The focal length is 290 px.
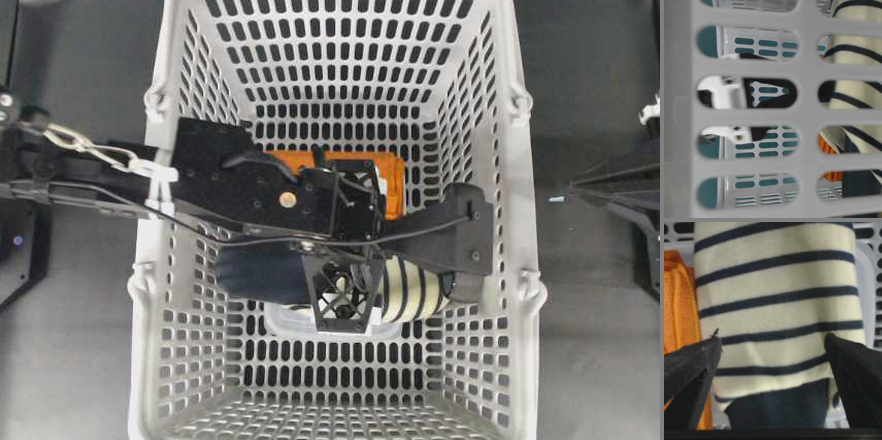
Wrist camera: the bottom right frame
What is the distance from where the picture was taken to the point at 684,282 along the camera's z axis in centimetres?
19.9

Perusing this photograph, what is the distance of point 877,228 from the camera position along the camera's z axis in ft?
0.902

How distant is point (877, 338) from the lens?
317 mm

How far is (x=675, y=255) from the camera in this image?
0.199 meters

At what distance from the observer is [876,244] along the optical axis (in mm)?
279

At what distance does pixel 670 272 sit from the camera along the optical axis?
195mm

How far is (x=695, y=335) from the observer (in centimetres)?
21.0
